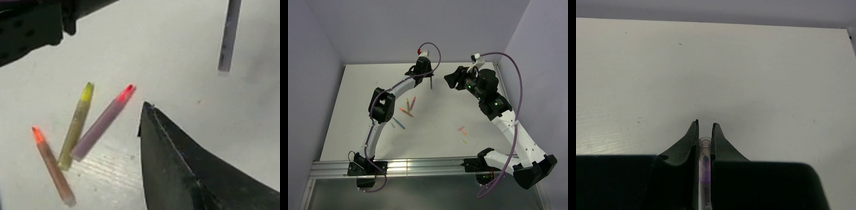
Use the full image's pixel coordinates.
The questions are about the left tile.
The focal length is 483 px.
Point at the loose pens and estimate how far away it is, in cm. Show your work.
Pixel: (75, 122)
Edge pixels: (61, 170), (91, 83)
Size in the image = √((91 - 61)² + (170 - 83)²) = 92 px
True size ≈ 10.7 cm
Depth = focal length × true size / size in the image = 483 × 10.7 / 92 = 56.2 cm
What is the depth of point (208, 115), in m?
0.50
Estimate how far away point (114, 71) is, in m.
0.57
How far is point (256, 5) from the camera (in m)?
0.53
